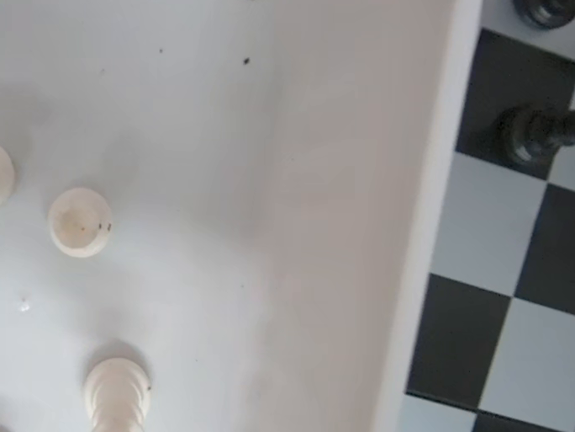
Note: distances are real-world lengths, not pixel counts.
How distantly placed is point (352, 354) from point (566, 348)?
89 millimetres

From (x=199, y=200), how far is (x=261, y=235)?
0.068 feet

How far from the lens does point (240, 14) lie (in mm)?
168

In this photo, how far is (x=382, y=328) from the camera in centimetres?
11.5

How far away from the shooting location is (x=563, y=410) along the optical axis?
184mm

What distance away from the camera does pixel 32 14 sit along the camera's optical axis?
0.151m

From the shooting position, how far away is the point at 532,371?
7.12 inches

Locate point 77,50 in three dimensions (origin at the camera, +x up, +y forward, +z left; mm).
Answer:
(43, 154, 59)

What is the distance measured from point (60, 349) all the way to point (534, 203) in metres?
0.141

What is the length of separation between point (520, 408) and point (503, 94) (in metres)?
0.085

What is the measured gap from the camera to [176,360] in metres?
0.163

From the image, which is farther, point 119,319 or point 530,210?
point 530,210

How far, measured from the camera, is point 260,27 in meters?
0.170

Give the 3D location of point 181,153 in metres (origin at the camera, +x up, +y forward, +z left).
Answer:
(0.016, 0.163, 0.032)

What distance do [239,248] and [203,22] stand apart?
61mm

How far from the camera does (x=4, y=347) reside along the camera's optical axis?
149 mm

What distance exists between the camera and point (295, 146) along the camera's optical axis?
0.562ft

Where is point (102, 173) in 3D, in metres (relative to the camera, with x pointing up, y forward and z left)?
(0.011, 0.157, 0.053)

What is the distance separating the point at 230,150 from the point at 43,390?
8.5 centimetres
